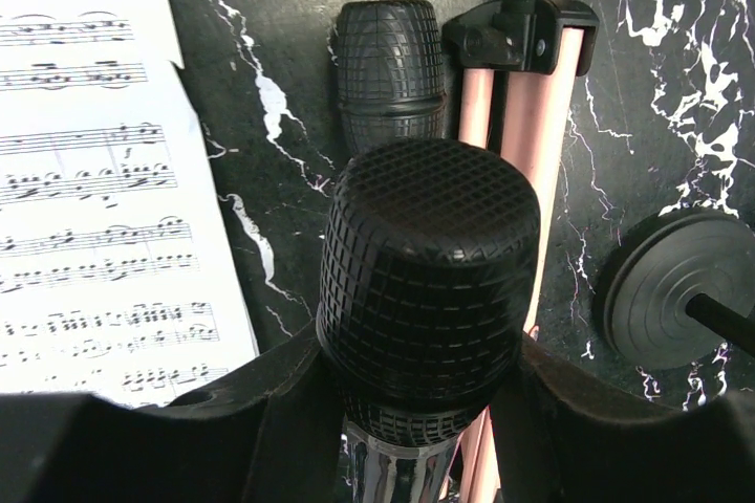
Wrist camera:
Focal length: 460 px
| the black microphone at x=433, y=235 depth value | 78 mm |
| lateral correction for the sheet music at x=119, y=322 | left |
| the black clip at x=504, y=34 L/R of the fingertips | right |
| the black clip at x=504, y=34 offset from the jaw tips along pointing direction | 94 mm |
| lateral correction for the black microphone at x=433, y=235 | 4 mm right |
| the sheet music at x=119, y=322 forward offset from fingertips along the gripper's axis | 36 mm |
